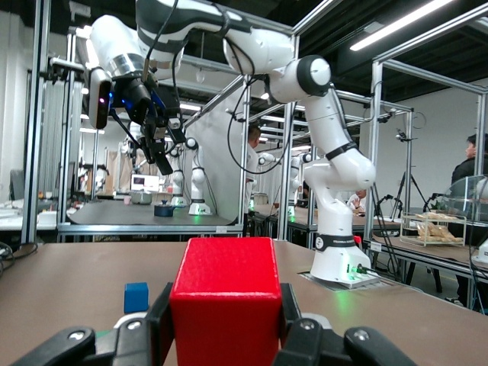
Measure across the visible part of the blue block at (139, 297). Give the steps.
True size ≈ 5.0 cm
Edge pixels: (124, 297), (148, 297)
Size in pixels = 148 - 124 = 24 px
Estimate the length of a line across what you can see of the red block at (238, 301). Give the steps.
True size ≈ 4.7 cm
Edge pixels: (170, 301), (280, 301)
Size in pixels = 280 - 170 = 110 px
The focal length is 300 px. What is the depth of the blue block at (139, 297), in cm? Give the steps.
Distance = focal length × true size / size in pixels = 300 × 5.0 / 24 = 62.5 cm
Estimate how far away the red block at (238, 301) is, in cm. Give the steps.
Distance = focal length × true size / size in pixels = 300 × 4.7 / 110 = 12.8 cm
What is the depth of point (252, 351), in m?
0.132
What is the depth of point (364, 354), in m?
0.096
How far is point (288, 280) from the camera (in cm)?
93.2
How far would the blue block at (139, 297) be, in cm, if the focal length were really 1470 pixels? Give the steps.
Distance = focal length × true size / size in pixels = 1470 × 5.0 / 24 = 306.2 cm
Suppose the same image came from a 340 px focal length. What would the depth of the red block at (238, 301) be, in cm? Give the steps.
Distance = focal length × true size / size in pixels = 340 × 4.7 / 110 = 14.5 cm
